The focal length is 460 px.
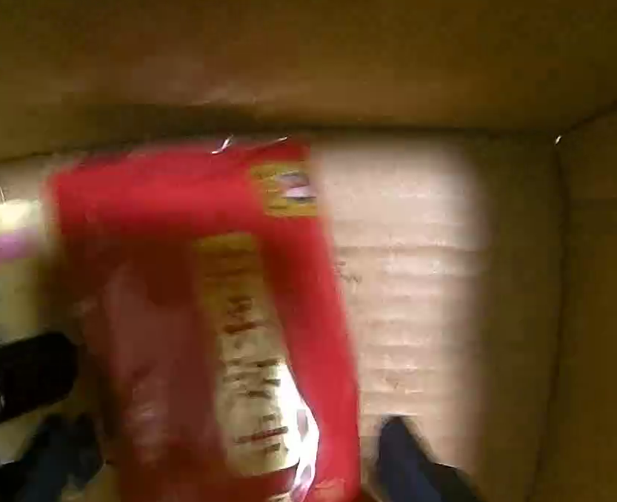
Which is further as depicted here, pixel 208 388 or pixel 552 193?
pixel 552 193

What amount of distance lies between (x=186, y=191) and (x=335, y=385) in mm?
66

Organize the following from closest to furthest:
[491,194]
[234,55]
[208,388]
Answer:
1. [234,55]
2. [208,388]
3. [491,194]

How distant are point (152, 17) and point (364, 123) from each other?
76mm

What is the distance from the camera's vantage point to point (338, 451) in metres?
0.119

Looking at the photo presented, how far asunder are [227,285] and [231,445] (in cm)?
4.3

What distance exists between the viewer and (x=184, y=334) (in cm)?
11.2

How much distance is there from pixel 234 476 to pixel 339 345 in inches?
1.81

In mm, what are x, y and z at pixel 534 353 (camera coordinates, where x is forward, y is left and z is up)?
(133, -75, -31)

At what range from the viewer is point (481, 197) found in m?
0.133

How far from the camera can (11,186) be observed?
0.137m

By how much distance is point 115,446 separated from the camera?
0.104 meters

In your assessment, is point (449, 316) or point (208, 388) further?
point (449, 316)

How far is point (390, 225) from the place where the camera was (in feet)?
0.439

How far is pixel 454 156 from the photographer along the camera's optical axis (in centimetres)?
13.3

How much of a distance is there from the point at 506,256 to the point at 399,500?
0.259 feet

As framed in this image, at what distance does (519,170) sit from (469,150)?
0.018 meters

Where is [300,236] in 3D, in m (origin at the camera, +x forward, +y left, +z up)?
(0.124, 0.002, 0.004)

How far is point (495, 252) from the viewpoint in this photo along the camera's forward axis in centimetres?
13.3

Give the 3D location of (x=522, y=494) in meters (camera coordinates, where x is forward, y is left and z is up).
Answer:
(0.135, -0.082, -0.084)

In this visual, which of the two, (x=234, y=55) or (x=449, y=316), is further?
(x=449, y=316)

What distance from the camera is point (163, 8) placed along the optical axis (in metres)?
0.068

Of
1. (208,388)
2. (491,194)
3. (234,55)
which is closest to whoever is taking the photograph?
(234,55)
